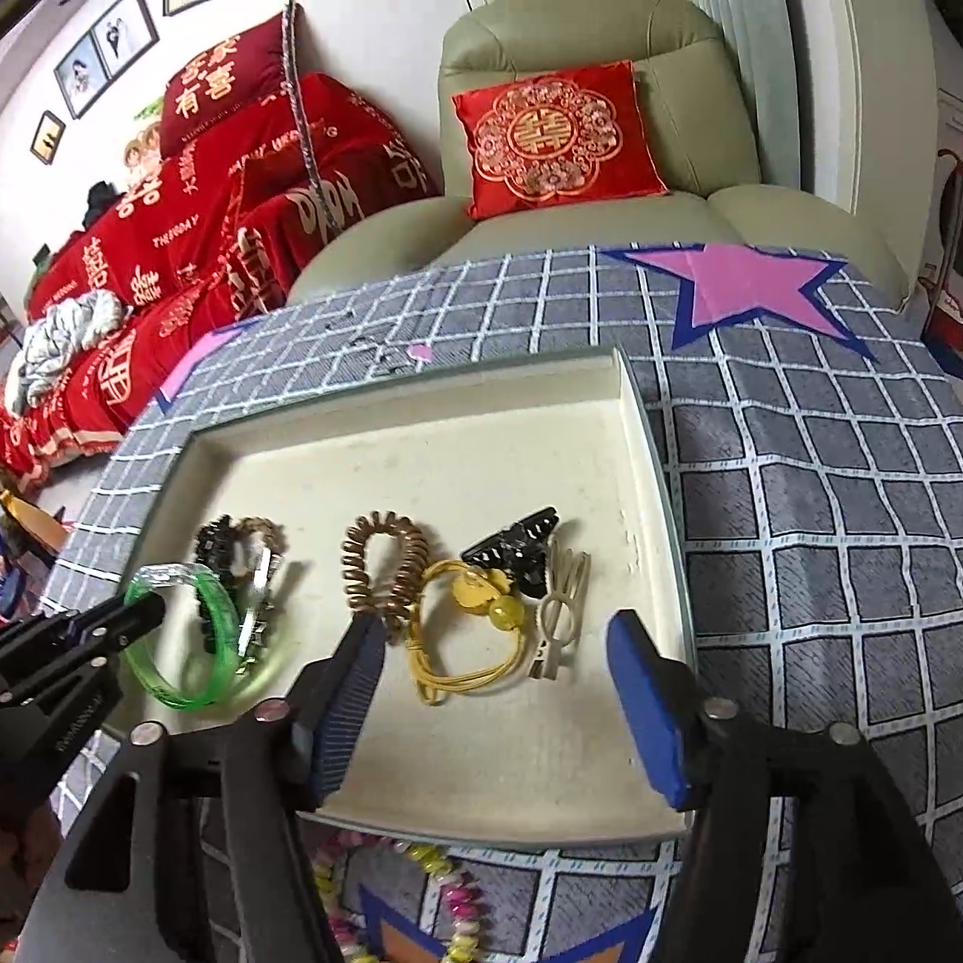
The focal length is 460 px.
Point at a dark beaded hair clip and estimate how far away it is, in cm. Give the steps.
Location: (515, 550)
Endpoints: (505, 528), (542, 597)
Apparent size = √((542 - 505)² + (597 - 528)²) = 78 px
Real size ≈ 3.1 cm
Depth = focal length × real size / apparent size = 460 × 3.1 / 78 = 18.3 cm
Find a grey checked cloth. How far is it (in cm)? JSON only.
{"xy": [866, 583], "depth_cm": 14.7}
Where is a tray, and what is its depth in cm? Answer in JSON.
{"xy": [467, 450], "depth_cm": 24.1}
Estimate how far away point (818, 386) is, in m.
0.217
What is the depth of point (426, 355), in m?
0.310
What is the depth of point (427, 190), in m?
1.270
